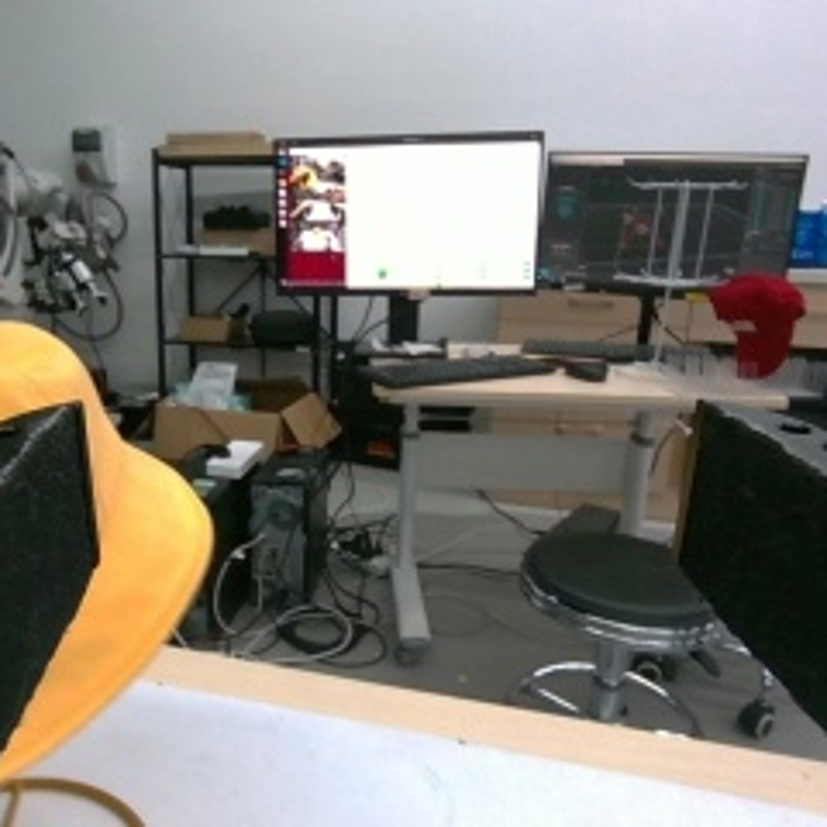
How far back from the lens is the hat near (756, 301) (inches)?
57.0 inches
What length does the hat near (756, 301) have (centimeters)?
18.2 centimeters
